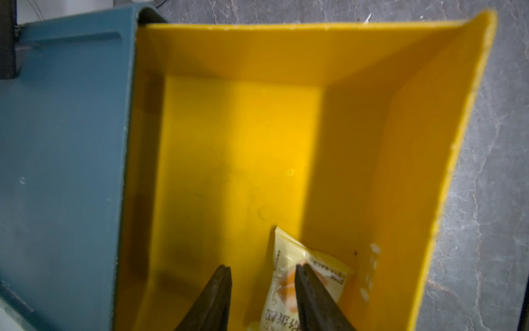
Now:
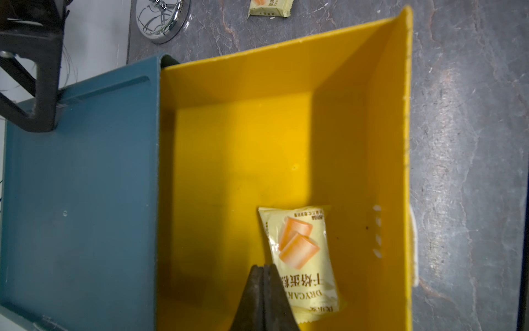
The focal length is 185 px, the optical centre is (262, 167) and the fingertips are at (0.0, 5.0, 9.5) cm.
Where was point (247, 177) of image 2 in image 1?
[237, 171]
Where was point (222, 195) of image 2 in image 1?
[207, 185]
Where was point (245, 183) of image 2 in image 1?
[234, 178]
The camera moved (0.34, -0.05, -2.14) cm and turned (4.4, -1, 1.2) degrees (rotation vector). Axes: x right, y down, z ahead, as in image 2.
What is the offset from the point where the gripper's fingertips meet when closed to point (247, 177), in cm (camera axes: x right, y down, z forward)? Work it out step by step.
In image 1: (237, 171)
Lens distortion: small
With the camera's turn undone = (237, 171) rotated by (-4.4, 1, -1.2) degrees = (240, 186)
Parallax in y = 186 - 177 = 9 px, too small to triangulate
Depth ≈ 15.9 cm
Right of the camera = (x - centre x) · depth / focal length = (247 - 262) · 15.9 / 185 = -1.3 cm
Down from the camera = (y - centre y) · depth / focal length = (177 - 167) · 15.9 / 185 = 0.9 cm
From the fingertips = (right, down, depth) - fingertips = (-1.3, 0.9, 15.9) - (0.0, 5.0, 9.5) = (-1.3, -4.1, 6.4) cm
Between the fingers? no
